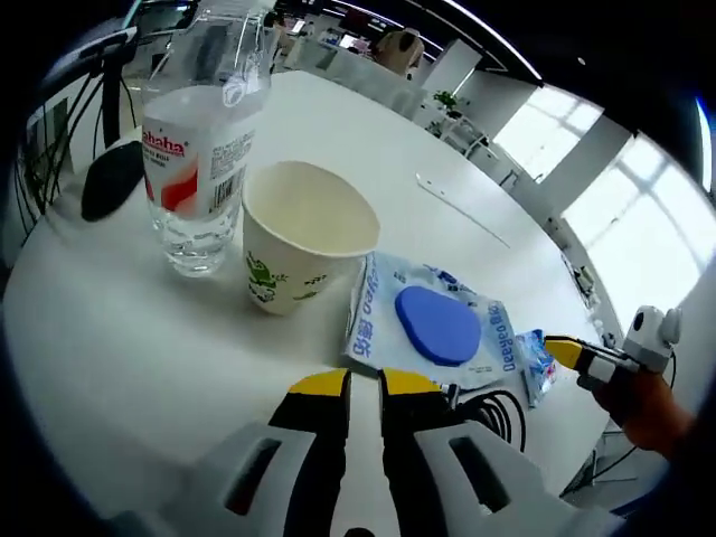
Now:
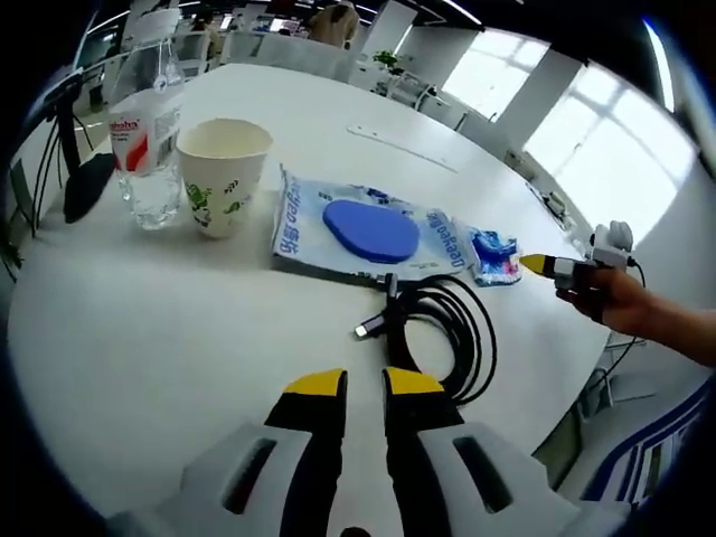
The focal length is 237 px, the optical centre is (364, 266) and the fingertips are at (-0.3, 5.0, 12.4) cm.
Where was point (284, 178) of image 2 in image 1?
[365, 257]
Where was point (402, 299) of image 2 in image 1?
[458, 410]
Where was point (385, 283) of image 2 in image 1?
[448, 394]
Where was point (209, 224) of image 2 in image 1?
[269, 302]
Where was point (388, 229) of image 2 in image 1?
[455, 326]
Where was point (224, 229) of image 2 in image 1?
[285, 309]
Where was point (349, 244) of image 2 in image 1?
[418, 342]
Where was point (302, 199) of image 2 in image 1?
[379, 282]
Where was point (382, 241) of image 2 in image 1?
[448, 340]
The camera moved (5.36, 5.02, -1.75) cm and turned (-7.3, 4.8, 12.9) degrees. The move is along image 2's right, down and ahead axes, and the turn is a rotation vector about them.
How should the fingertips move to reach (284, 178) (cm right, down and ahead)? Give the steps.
Match in image 1: (365, 257)
Lens distortion: too large to triangulate
Estimated depth ≈ 20.2 cm
Right of the camera ≈ -7.5 cm
Down from the camera ≈ -8.2 cm
Offset = (right, down, depth) − fingertips = (-7.5, -8.2, 20.2) − (-0.3, 5.0, 12.4) = (-7.2, -13.2, 7.8) cm
Between the fingers? no
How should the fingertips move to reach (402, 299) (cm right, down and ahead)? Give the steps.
Match in image 1: (458, 410)
Lens distortion: too large to triangulate
Estimated depth ≈ 19.4 cm
Right of the camera = (x − centre x) × depth / focal length = (402 − 364) × 19.4 / 237 = 3.1 cm
Down from the camera = (y − centre y) × depth / focal length = (299 − 266) × 19.4 / 237 = 2.7 cm
Offset = (right, down, depth) − fingertips = (3.1, 2.7, 19.4) − (-0.3, 5.0, 12.4) = (3.4, -2.3, 7.0) cm
Between the fingers? no
